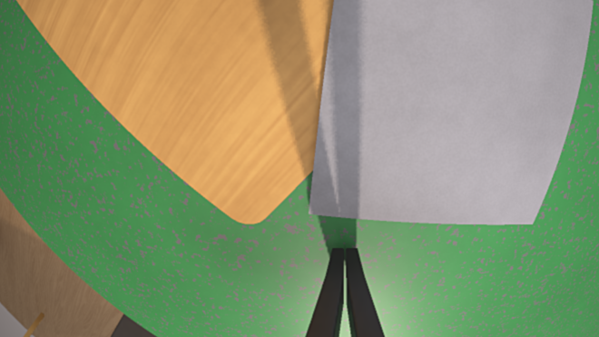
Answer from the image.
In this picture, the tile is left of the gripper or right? It's right for the tile.
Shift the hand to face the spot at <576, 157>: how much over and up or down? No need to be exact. Jog 0.11m right and 0.04m up.
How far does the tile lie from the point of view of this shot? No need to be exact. That's 0.09m.
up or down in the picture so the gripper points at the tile Shift up.
